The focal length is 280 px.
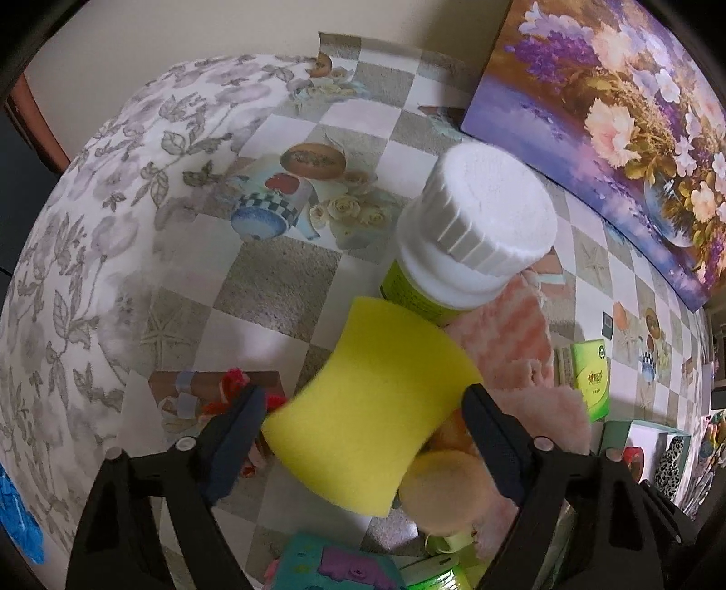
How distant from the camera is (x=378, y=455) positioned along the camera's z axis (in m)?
0.113

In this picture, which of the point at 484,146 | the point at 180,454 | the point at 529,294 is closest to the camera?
the point at 180,454

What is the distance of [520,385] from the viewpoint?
0.130 m

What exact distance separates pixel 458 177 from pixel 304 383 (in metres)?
0.132

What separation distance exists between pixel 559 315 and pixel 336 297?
18.0 cm

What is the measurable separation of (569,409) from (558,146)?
0.862 feet

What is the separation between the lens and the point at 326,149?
203mm

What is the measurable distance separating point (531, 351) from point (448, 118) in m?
0.250

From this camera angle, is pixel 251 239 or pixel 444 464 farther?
pixel 251 239

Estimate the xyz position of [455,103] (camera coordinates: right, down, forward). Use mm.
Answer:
(106, -236, 237)

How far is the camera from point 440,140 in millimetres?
223

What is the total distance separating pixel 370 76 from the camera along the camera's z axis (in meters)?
0.230

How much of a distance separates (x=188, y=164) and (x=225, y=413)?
223mm

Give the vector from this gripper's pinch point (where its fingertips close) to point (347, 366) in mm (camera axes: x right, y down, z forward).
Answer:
(-6, -11, -9)

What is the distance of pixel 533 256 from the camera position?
0.077 meters

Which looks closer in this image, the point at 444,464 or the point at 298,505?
the point at 444,464

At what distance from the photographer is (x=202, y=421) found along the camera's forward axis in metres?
0.136

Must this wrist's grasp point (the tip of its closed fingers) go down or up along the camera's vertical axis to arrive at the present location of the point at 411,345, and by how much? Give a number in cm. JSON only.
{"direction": "up", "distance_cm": 2.0}

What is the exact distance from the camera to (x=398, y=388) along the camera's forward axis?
0.118m

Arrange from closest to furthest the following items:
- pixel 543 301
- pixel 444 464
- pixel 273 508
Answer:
pixel 444 464 → pixel 273 508 → pixel 543 301

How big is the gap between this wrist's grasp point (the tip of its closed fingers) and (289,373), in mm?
49

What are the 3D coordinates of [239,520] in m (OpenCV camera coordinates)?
(-0.077, 0.132, 0.127)

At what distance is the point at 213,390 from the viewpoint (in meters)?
0.147

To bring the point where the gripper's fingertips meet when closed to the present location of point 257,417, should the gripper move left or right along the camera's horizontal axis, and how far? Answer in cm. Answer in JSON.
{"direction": "left", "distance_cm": 3.9}

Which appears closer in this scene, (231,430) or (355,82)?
(231,430)

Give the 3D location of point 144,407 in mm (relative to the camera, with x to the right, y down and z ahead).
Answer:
(-146, 64, 136)

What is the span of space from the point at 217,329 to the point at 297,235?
81mm
